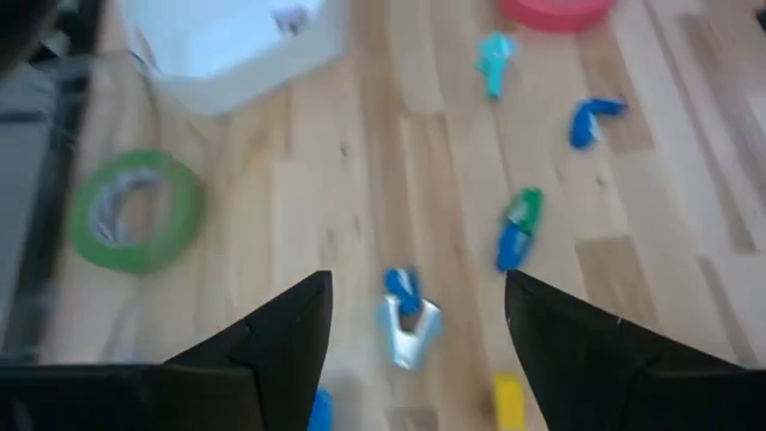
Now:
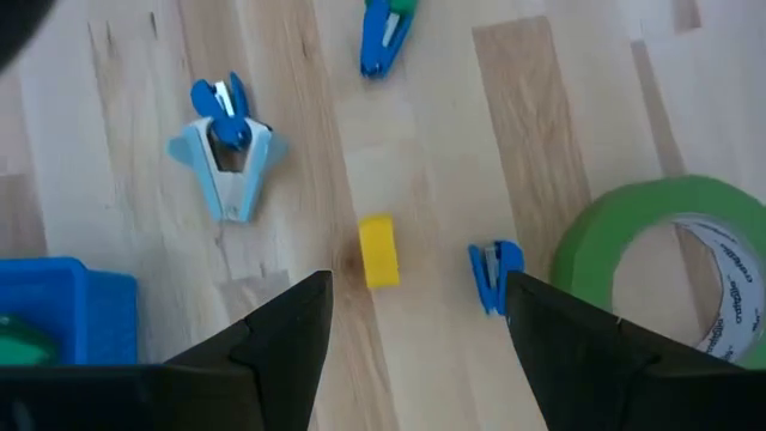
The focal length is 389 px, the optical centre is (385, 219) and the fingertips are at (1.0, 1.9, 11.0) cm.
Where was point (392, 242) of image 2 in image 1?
[521, 396]
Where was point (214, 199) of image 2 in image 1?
[392, 349]
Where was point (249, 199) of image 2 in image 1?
[419, 355]
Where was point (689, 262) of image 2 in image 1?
out of view
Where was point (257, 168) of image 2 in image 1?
[427, 334]
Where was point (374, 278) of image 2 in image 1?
[506, 423]
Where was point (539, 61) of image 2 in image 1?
[627, 268]
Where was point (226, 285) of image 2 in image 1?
[393, 414]
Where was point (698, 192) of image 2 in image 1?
out of view
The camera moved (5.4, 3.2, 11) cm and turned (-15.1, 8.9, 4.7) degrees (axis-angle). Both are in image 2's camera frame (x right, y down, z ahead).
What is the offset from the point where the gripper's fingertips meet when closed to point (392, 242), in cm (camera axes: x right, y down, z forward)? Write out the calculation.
In image 1: (521, 396)
Lens distortion: small
With the camera's turn undone = (521, 396) rotated by (15.1, -8.9, -4.7) degrees = (457, 271)
Disparity in x = 457 - 392 = 65 px
Pixels from centre = 457 - 385 = 72 px
Depth = (focal length * move right - pixels from centre * move ahead) / disparity = (389 * 5.4 - 72 * 11) / 65 = (2100.6 - 792) / 65 = 1308.6 / 65 = 20.1 cm
Right of the camera = (x - centre x) * depth / focal length = (392 - 385) * 20.1 / 389 = 0.4 cm
Down from the camera = (y - centre y) * depth / focal length = (242 - 219) * 20.1 / 389 = 1.2 cm
Offset = (right, down, depth) - fingertips = (0.4, 1.2, 20.1) - (1.0, 1.9, 11.0) = (-0.6, -0.7, 9.1) cm
Is that point where the fingertips would close? no
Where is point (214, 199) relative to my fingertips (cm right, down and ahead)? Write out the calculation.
In image 1: (392, 349)
Lens distortion: small
With the camera's turn undone = (392, 349) rotated by (15.1, -8.9, -4.7) degrees = (338, 244)
Disparity in x = 338 - 214 = 124 px
Pixels from centre = 338 - 385 = -47 px
Depth = (focal length * move right - pixels from centre * move ahead) / disparity = (389 * 5.4 - (-47) * 11) / 124 = (2100.6 - (-517)) / 124 = 2617.6 / 124 = 21.1 cm
Right of the camera = (x - centre x) * depth / focal length = (214 - 385) * 21.1 / 389 = -9.3 cm
Down from the camera = (y - centre y) * depth / focal length = (199 - 219) * 21.1 / 389 = -1.1 cm
Offset = (right, down, depth) - fingertips = (-9.3, -1.1, 21.1) - (1.0, 1.9, 11.0) = (-10.3, -3.0, 10.1) cm
Is that point where the fingertips would close? no
